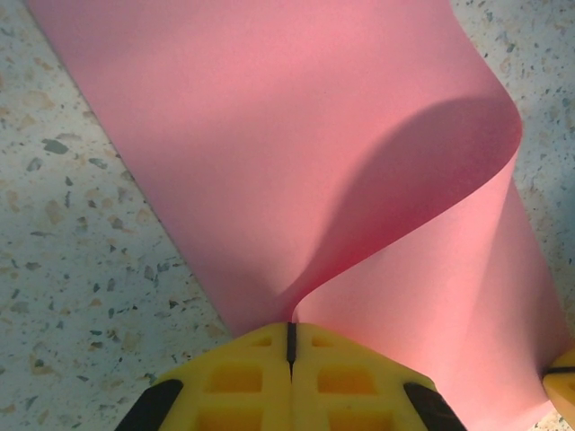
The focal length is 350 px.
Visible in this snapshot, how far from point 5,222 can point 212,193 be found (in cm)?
4.6

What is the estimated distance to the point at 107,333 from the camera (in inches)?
3.36

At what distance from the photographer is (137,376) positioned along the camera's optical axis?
0.088 meters

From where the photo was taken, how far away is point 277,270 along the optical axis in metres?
0.093

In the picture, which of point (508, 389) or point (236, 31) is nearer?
point (236, 31)

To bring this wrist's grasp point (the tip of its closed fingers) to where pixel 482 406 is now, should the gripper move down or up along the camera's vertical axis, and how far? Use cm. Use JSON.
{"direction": "down", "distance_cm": 3.1}

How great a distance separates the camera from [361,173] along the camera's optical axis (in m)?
0.097

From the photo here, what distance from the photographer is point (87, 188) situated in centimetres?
8.1

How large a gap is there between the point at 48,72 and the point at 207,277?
0.194 feet

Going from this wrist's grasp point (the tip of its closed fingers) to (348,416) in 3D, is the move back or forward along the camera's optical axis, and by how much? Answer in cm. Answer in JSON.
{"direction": "back", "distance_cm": 3.6}

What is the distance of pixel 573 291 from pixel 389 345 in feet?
0.246

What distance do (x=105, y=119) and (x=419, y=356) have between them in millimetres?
108

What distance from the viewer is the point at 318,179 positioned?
9.4cm

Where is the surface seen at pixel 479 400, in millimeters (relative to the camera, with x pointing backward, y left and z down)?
(-118, -65, 63)

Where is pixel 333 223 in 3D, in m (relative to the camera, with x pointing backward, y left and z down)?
(-0.096, -0.013, 0.002)

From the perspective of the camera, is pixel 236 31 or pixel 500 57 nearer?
pixel 236 31

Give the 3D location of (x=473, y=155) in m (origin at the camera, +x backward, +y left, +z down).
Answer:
(-0.105, -0.056, -0.018)

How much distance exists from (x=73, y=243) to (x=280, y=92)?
6.2 centimetres

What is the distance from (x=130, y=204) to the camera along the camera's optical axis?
0.275 ft

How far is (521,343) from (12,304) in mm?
151

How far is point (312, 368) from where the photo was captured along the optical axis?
6.7 cm

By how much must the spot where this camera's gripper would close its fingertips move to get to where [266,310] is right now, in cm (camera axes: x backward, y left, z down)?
(-0.1, 0.7, -0.9)

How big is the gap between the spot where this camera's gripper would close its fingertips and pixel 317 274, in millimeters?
20

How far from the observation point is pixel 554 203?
116mm
